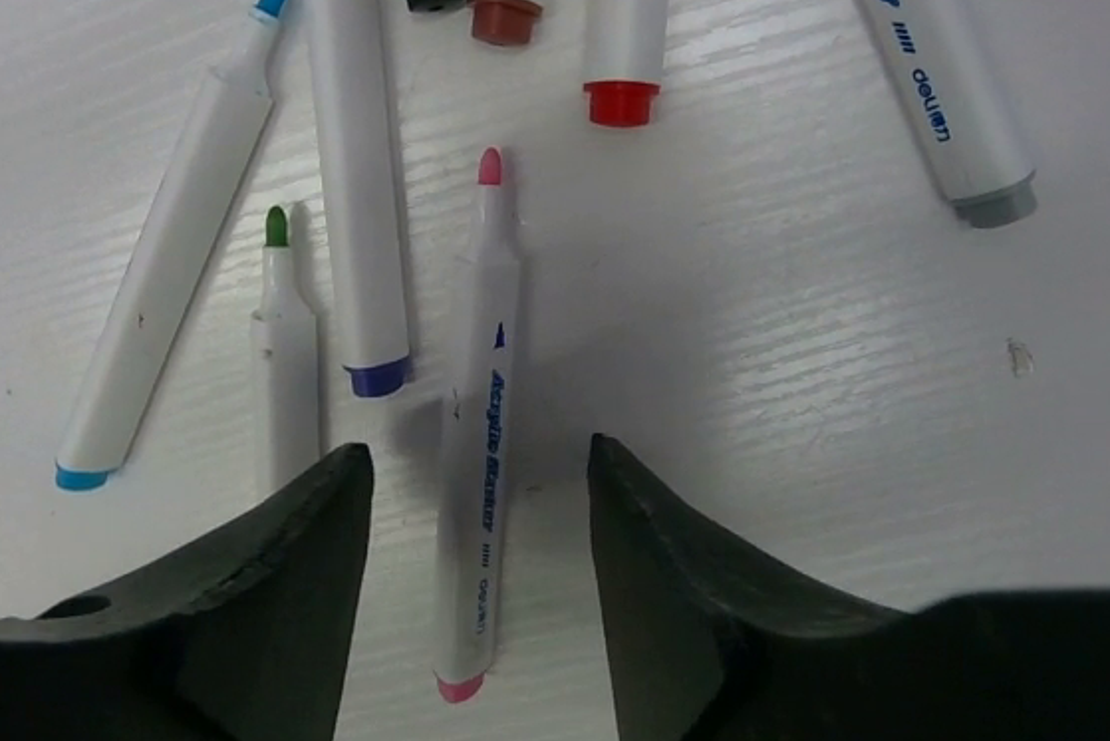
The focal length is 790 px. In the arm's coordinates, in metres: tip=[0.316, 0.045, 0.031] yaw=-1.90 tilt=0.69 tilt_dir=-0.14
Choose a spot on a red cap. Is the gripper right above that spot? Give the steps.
Red cap: at (618, 102)
Going straight down, the gripper lands at: (482, 452)
Offset right in the picture ≈ 0.026 m
Offset up in the picture ≈ 0.064 m
Picture right, in the arm's axes = (cos(yaw), sin(yaw)) = (cos(-1.90), sin(-1.90)) = (-0.323, -0.946)
Picture up, in the arm's axes = (-sin(yaw), cos(yaw)) = (0.946, -0.323)
Move = offset right × picture right + offset up × picture up = 0.026 × (-0.323, -0.946) + 0.064 × (0.946, -0.323) = (0.052, -0.045) m
Goal = tip + move = (0.316, 0.045) + (0.052, -0.045) = (0.368, 0.000) m
Length of the move = √(0.052² + (-0.045)²) = 0.069 m
Lined up (within 0.02 m)? 0.069 ≥ 0.02, so no
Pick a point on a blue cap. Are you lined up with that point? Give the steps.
Blue cap: at (372, 382)
Going straight down, the gripper lands at: (482, 452)
Offset right in the picture ≈ -0.020 m
Offset up in the picture ≈ 0.014 m
Picture right, in the arm's axes = (cos(yaw), sin(yaw)) = (cos(-1.90), sin(-1.90)) = (-0.323, -0.946)
Picture up, in the arm's axes = (-sin(yaw), cos(yaw)) = (0.946, -0.323)
Move = offset right × picture right + offset up × picture up = -0.020 × (-0.323, -0.946) + 0.014 × (0.946, -0.323) = (0.020, 0.014) m
Goal = tip + move = (0.316, 0.045) + (0.020, 0.014) = (0.336, 0.059) m
Length of the move = √(0.020² + 0.014²) = 0.024 m
Lined up (within 0.02 m)? 0.024 ≥ 0.02, so no
